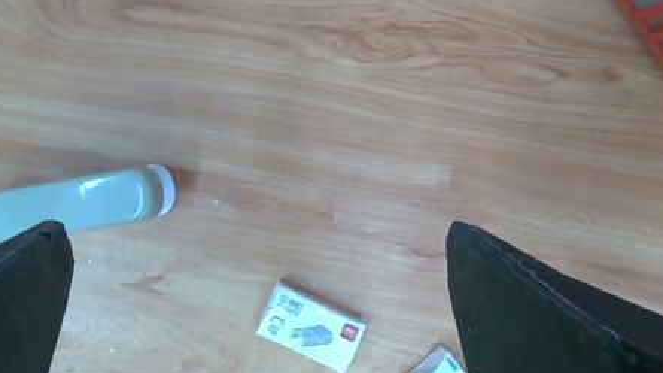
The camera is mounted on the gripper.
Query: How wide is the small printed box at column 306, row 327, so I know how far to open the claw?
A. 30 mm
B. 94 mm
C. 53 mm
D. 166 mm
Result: A
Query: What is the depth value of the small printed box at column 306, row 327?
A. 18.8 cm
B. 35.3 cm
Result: B
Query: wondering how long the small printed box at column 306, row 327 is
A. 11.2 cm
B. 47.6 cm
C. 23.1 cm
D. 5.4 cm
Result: D
